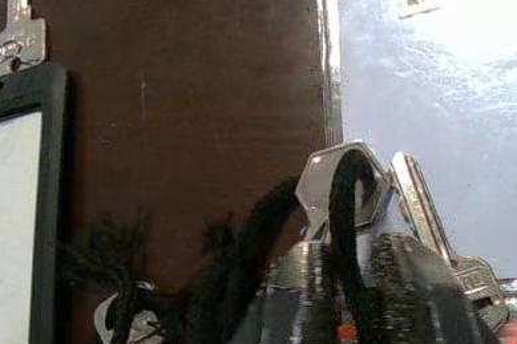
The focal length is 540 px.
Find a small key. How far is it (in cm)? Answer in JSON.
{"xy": [471, 271], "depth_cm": 11.0}
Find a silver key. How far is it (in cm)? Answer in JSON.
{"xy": [19, 43], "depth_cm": 19.0}
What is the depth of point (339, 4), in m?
0.144
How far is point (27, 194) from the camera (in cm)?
16.7
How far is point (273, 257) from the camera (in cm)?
14.0
